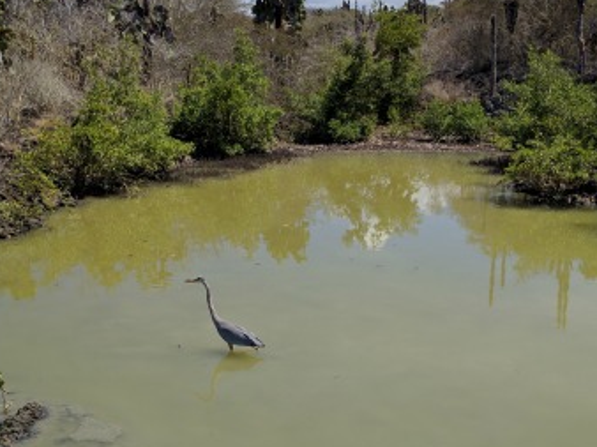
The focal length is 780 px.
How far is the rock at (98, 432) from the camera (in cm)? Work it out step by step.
Edges: (74, 429), (122, 433)
Real size: about 37.5 cm
Size in pixels = sqrt((122 - 74)^2 + (433 - 429)^2) = 48 px
Distance from the camera = focal length * real size / size in pixels = 780 * 37.5 / 48 = 609.4 cm
